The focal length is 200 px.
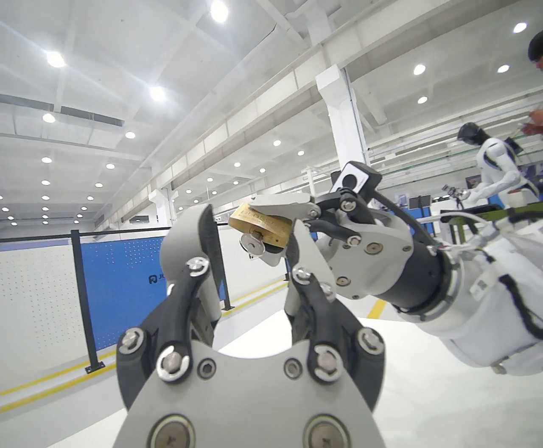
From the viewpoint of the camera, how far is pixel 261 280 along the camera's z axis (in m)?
3.250

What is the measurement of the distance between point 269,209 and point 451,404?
37.8 cm

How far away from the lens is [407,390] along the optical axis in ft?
0.952

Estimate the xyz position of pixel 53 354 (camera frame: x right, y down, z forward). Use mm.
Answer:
(-1547, 979, 1394)

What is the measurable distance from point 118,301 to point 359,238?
7.240ft

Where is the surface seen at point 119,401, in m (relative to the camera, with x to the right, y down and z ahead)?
(-0.844, 1.074, 1.152)

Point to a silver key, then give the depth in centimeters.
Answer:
(252,246), 15.4 centimeters

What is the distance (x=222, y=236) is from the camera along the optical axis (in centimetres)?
278.5

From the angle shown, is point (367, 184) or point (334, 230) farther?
point (367, 184)

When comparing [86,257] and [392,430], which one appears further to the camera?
[86,257]

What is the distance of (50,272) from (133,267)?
61.3 centimetres

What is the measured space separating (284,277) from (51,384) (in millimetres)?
3183

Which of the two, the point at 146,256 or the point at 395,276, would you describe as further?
the point at 146,256

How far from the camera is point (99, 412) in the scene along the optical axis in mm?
1066

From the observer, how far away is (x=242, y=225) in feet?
0.499

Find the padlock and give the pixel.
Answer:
[267,224]

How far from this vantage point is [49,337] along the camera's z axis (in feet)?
4.589

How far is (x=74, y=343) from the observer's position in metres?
1.504

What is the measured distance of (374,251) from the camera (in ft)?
0.473
